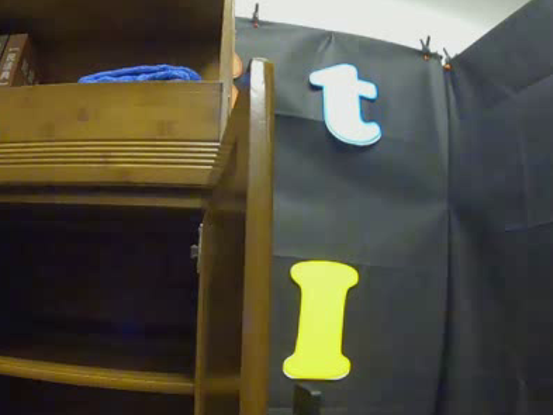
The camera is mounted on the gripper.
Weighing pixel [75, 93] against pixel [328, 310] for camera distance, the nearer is pixel [75, 93].
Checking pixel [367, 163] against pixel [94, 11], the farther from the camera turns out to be pixel [367, 163].
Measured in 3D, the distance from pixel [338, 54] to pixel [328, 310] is 81.6 cm.
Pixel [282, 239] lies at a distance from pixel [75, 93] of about 65.4 cm.
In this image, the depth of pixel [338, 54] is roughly 125.0 cm.
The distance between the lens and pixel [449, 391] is 97.5 cm.
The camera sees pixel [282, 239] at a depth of 103.9 cm.
